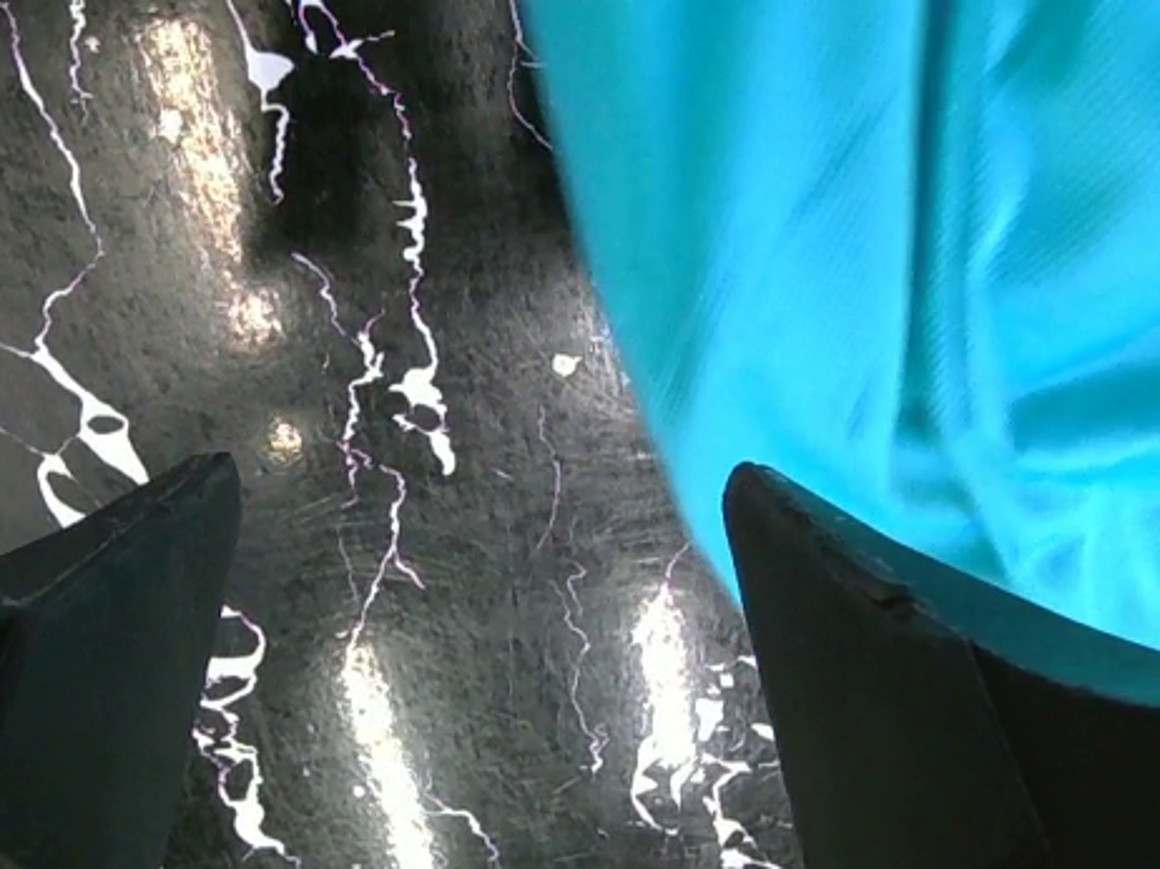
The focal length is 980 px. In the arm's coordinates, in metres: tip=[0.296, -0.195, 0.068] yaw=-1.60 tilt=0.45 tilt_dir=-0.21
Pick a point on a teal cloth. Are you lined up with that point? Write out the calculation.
Teal cloth: at (920, 31)
Going straight down, the gripper lands at: (461, 340)
Error right in the image: about 0.082 m
Error up in the image: about 0.062 m
Image right, in the arm's axes = (cos(yaw), sin(yaw)) = (cos(-1.60), sin(-1.60)) = (-0.029, -1.000)
Image up, in the arm's axes = (-sin(yaw), cos(yaw)) = (1.000, -0.029)
Move = error right * image right + error up * image up = 0.082 * (-0.029, -1.000) + 0.062 * (1.000, -0.029) = (0.060, -0.084) m
Goal = tip + move = (0.296, -0.195) + (0.060, -0.084) = (0.356, -0.279) m
Length of the move = sqrt(0.060^2 + (-0.084)^2) = 0.103 m
Lined up (within 0.02 m)? 0.103 >= 0.02, so no
